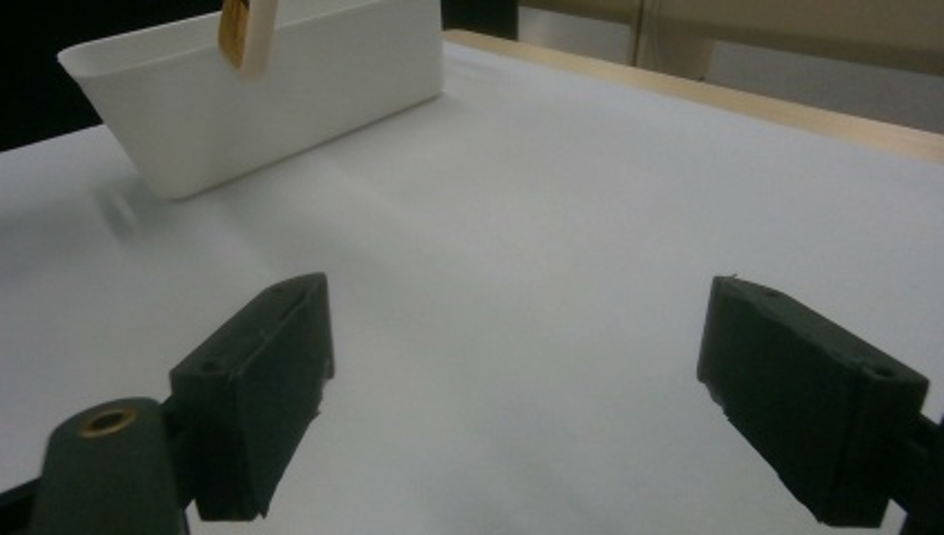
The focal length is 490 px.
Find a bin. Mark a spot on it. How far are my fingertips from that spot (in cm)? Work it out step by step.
Where the fingertips would meet: pixel (510, 294), depth ≈ 11.2 cm
Bin: pixel (277, 94), depth ≈ 35.9 cm
Forward = object depth - fingertip depth = 35.9 - 11.2 = 24.7 cm
Right of the fingertips ≈ -15.4 cm
Down from the fingertips ≈ -13.4 cm
Straight-line distance = √(forward² + right² + down²) = √(24.7² + (-15.4)² + (-13.4)²) = 32.0 cm
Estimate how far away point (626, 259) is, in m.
0.27
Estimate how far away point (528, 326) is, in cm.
23.8
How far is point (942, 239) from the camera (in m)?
0.25
